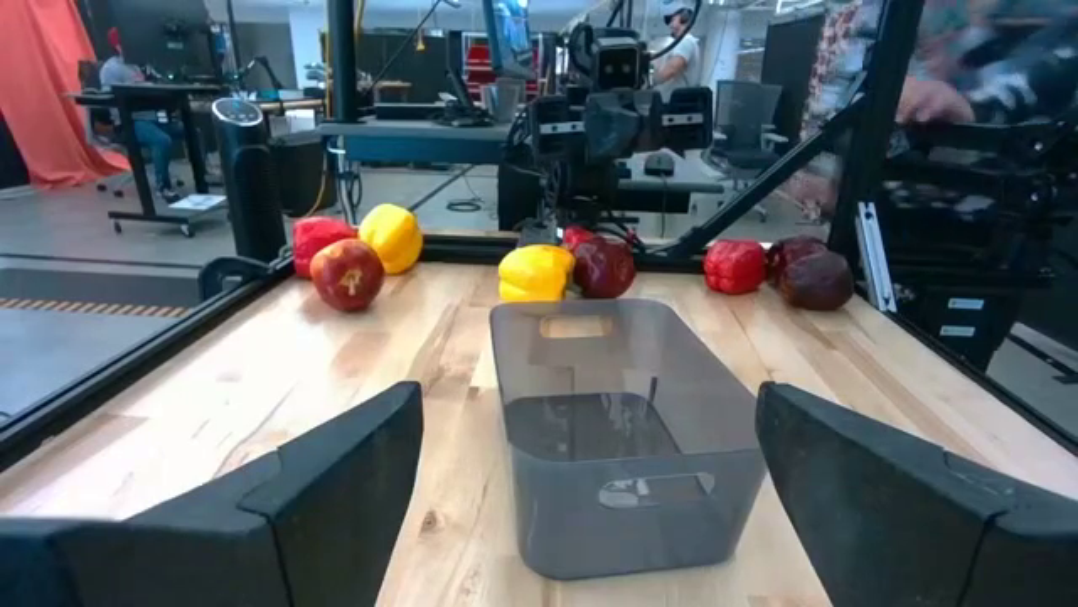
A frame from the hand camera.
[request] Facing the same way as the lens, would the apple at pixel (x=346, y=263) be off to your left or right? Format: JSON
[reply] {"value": "left"}
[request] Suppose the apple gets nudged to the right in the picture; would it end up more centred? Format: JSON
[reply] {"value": "yes"}
